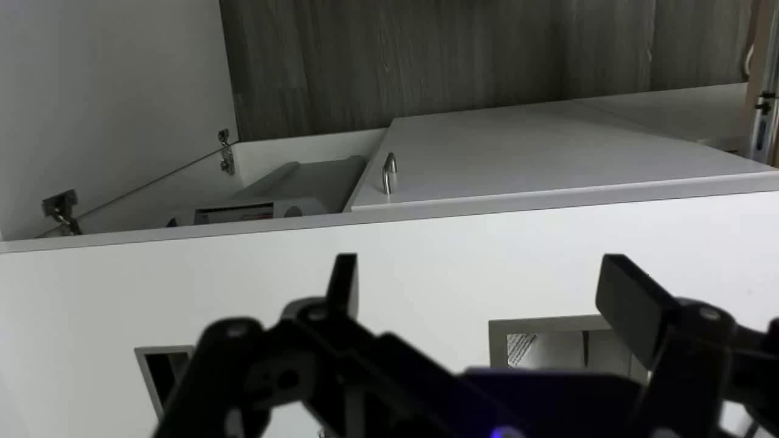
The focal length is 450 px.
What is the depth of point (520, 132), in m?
0.859
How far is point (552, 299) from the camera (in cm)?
47.1
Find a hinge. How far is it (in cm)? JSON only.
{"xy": [228, 160], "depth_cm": 115.9}
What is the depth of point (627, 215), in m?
0.437
